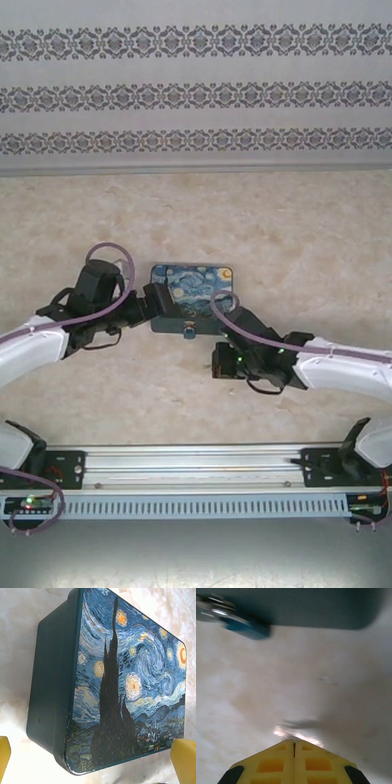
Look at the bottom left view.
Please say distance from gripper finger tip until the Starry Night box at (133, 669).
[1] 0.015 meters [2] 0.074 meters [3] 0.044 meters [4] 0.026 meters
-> 2
